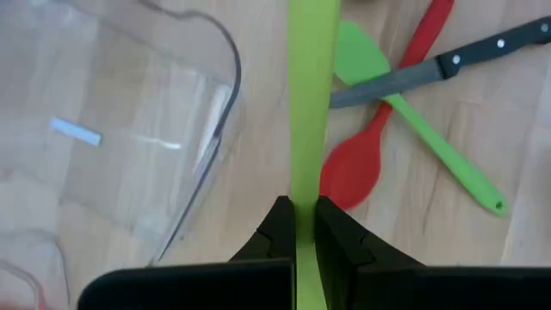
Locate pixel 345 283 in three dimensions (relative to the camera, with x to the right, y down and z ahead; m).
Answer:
(0.016, 0.029, 0.064)

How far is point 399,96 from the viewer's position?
20.9cm

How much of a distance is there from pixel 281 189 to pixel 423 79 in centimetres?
13.7

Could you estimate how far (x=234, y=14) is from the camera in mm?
228

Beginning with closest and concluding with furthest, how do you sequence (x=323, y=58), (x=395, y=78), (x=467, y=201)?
(x=323, y=58), (x=395, y=78), (x=467, y=201)

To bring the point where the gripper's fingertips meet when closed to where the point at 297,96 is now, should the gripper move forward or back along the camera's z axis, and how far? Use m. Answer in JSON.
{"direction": "back", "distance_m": 0.020}

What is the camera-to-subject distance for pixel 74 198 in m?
0.233

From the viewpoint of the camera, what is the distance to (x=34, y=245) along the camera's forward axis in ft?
0.769

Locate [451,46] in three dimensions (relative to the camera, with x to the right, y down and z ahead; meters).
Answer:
(0.141, -0.090, 0.224)

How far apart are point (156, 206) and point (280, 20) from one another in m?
0.185

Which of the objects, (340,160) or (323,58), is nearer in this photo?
(323,58)

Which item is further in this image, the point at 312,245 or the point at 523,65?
the point at 523,65

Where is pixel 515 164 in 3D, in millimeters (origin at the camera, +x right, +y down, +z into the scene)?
(194, 5, 225)

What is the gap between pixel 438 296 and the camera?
36 millimetres

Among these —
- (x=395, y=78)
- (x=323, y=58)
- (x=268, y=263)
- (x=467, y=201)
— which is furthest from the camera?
(x=467, y=201)

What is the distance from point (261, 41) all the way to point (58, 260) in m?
0.251

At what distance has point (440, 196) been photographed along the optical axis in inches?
8.91

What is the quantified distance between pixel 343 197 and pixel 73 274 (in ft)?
0.769

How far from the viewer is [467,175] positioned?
21.6 centimetres

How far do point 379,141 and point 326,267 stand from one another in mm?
158

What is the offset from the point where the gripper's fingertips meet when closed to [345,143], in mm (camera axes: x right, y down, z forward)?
(42, -30, 106)

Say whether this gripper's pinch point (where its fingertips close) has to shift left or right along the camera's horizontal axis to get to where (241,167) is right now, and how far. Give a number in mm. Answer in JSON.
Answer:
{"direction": "left", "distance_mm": 40}

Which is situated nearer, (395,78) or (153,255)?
(395,78)

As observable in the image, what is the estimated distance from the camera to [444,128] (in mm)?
225

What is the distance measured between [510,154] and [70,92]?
368 millimetres

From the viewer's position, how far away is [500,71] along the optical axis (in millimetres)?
224

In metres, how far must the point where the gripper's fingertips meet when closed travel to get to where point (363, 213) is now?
0.135
